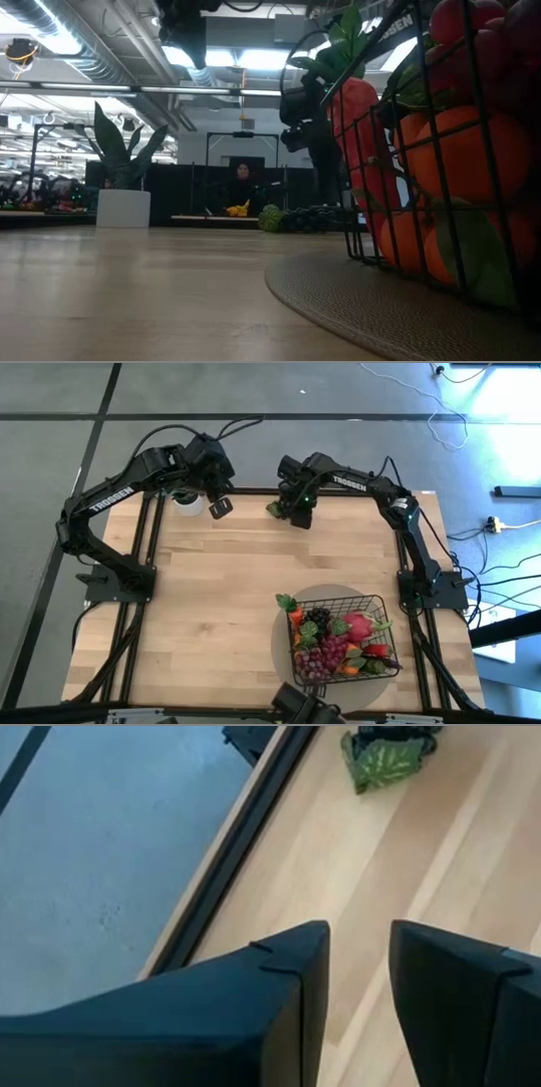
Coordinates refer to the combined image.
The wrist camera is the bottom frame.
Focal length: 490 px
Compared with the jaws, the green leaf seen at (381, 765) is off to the right.
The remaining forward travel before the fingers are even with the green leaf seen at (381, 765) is 11.5 in.
